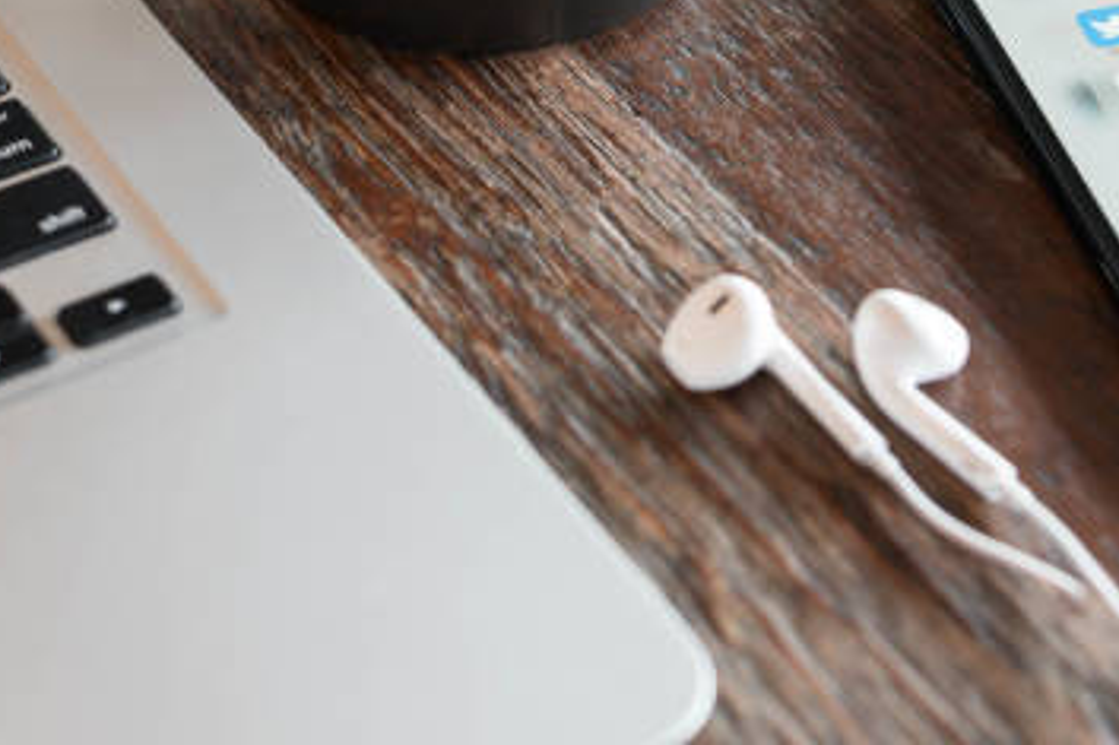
camera to the white earbud at (x=749, y=347) distance pls
(A) 16.1 inches (B) 9.9 inches
A
How much distance separates the camera from pixel (x=816, y=372)?
(A) 7.5 inches (B) 16.3 inches
B
Work out how far pixel (x=784, y=435) is from the camera's viewpoint.
(A) 16.1 inches (B) 29.6 inches (C) 8.8 inches (D) 4.8 inches
A
Find the distance between pixel (x=667, y=255) and the camera.
(A) 10.6 inches (B) 17.0 inches
B
From this vantage point, how far off is pixel (x=705, y=362)?
(A) 16.2 inches (B) 8.8 inches (C) 29.9 inches (D) 4.8 inches
A
